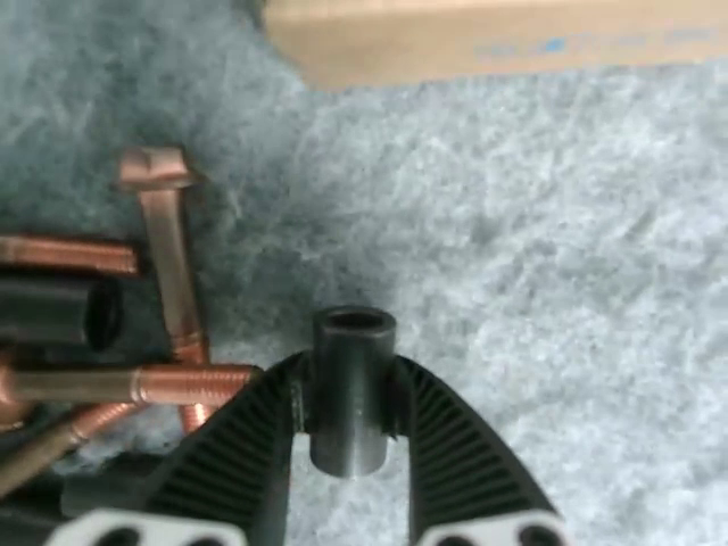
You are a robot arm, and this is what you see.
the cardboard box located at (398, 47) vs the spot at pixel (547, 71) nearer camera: the cardboard box located at (398, 47)
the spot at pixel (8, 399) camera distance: 12.4 centimetres
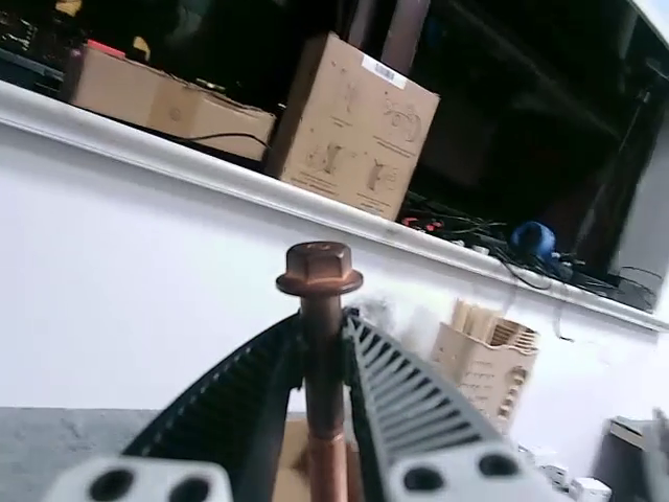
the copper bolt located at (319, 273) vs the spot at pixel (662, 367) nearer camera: the copper bolt located at (319, 273)
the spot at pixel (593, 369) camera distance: 110.3 centimetres
